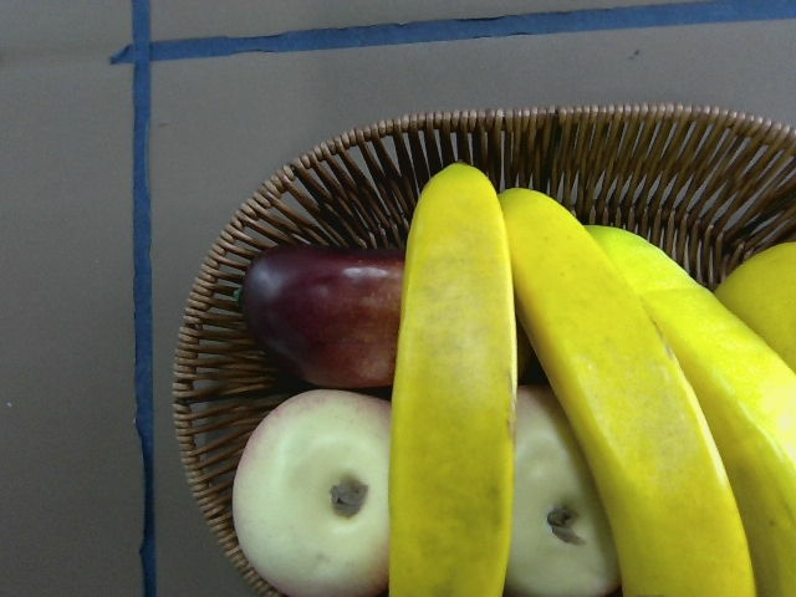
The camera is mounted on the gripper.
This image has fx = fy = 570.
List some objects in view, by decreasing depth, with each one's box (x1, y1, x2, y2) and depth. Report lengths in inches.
1. brown wicker basket: [173, 104, 796, 596]; 9.5 in
2. purple eggplant: [240, 245, 404, 388]; 8.6 in
3. yellow banana: [715, 241, 796, 371]; 8.0 in
4. pale apple: [233, 389, 391, 597]; 8.0 in
5. pale apple: [505, 384, 619, 597]; 7.7 in
6. yellow banana: [587, 226, 796, 597]; 6.9 in
7. yellow banana: [389, 164, 516, 597]; 6.8 in
8. yellow banana: [501, 189, 755, 597]; 6.4 in

